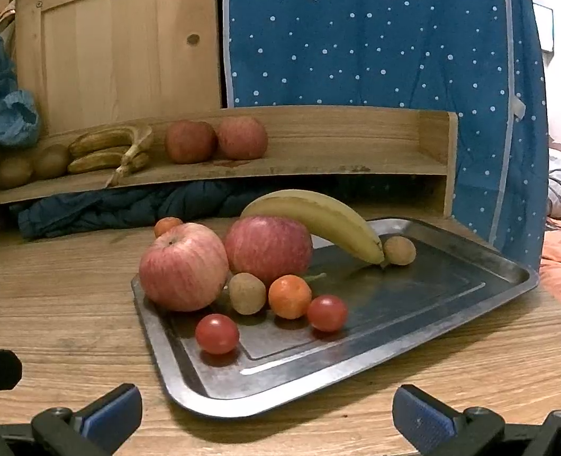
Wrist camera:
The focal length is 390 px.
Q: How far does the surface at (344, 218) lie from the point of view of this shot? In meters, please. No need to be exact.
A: 0.32 meters
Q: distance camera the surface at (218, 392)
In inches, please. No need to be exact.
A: 8 inches
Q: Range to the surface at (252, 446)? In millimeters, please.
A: 155 millimeters
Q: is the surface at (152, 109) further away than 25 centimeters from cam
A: Yes
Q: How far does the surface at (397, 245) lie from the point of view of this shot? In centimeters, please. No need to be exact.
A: 33 centimeters
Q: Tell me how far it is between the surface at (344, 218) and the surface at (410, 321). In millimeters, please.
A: 105 millimeters
